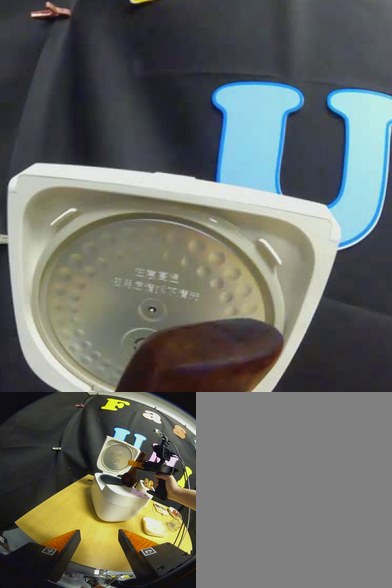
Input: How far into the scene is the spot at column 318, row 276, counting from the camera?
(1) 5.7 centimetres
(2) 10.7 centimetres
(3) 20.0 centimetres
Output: (3)
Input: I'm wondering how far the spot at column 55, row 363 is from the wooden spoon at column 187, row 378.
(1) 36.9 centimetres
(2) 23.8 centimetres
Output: (2)
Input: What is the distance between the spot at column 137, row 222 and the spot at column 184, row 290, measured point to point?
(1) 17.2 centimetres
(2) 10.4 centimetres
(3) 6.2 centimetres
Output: (3)
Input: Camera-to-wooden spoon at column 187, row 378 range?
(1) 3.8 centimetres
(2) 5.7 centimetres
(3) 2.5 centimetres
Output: (2)
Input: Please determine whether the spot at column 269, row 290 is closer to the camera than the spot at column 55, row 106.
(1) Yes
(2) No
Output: (1)
